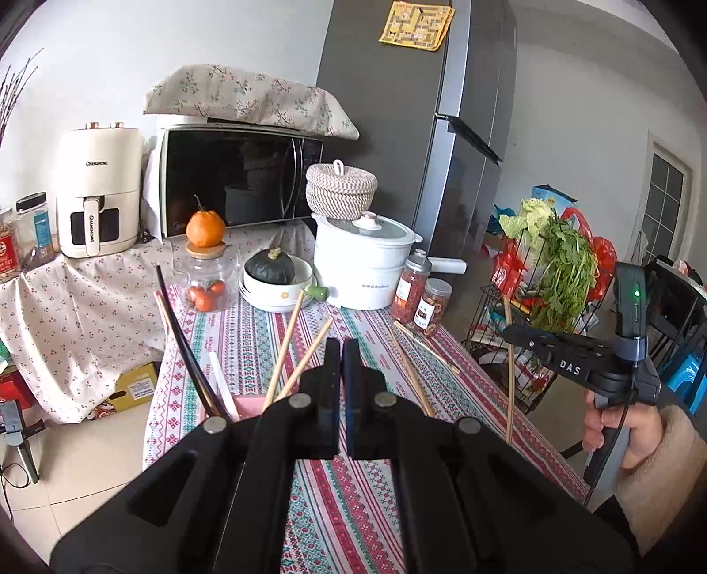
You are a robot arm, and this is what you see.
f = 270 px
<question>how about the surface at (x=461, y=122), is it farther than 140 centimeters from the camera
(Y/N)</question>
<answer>N</answer>
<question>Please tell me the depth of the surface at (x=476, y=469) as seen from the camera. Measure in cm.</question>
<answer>About 4.8 centimeters.</answer>
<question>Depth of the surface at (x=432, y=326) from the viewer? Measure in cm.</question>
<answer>The camera is 55.9 centimeters from the surface at (x=432, y=326).</answer>
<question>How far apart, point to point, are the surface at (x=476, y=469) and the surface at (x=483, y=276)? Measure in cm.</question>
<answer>The distance is about 229.8 centimeters.</answer>
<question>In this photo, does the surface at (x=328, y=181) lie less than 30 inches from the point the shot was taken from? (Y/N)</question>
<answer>Y</answer>
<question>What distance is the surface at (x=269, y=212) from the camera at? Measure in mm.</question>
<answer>It's roughly 709 millimeters from the lens.</answer>
